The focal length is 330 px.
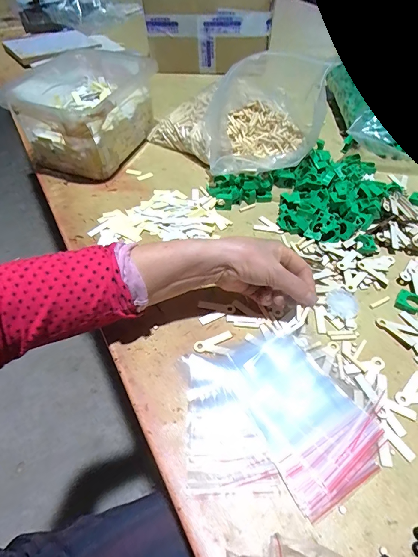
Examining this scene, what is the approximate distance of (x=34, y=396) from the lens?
3.402 ft

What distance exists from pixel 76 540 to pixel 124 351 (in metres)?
0.203

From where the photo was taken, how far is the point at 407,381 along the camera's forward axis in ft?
1.145

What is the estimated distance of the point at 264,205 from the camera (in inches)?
20.95

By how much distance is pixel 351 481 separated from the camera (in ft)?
0.954

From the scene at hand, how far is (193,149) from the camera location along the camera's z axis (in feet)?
1.941

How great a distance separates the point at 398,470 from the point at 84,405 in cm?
93.1

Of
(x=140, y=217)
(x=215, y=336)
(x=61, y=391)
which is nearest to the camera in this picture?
(x=215, y=336)

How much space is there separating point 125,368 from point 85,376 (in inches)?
31.95

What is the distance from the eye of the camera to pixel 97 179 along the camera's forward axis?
1.850 feet

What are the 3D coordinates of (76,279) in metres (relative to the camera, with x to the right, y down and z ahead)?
(-0.121, 0.001, 0.308)

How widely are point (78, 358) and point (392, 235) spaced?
993mm

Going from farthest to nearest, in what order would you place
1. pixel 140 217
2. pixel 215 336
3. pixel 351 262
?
1. pixel 140 217
2. pixel 351 262
3. pixel 215 336

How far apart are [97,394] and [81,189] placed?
2.343ft

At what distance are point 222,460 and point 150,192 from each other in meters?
0.407

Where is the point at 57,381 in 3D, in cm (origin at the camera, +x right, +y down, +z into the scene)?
(-48.4, 32.9, 106.8)

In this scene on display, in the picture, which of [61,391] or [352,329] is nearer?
[352,329]

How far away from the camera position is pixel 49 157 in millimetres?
557

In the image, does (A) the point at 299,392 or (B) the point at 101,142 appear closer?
(A) the point at 299,392

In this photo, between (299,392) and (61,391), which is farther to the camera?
(61,391)

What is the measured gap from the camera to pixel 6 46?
930 millimetres

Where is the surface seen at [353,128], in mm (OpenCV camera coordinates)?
(244, -252, 563)

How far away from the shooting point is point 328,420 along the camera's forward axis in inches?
12.59
